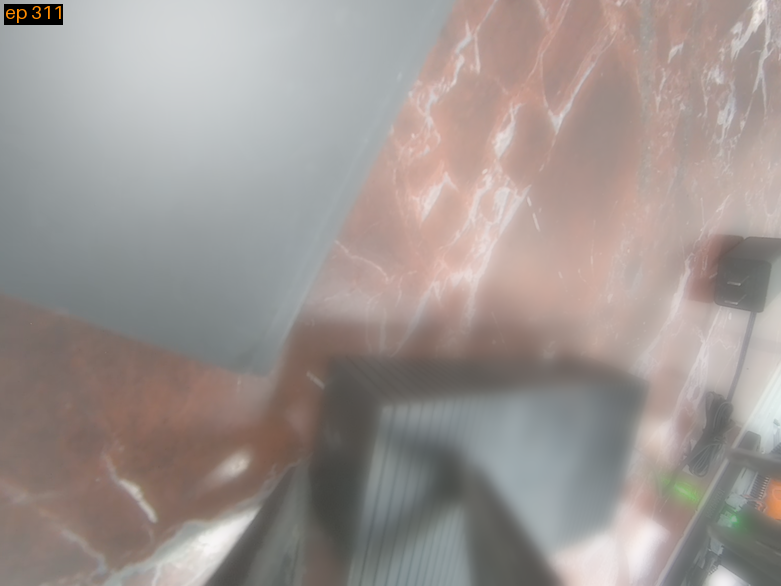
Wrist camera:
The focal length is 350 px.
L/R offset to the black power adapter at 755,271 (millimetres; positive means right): 247
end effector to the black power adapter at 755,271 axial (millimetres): 145
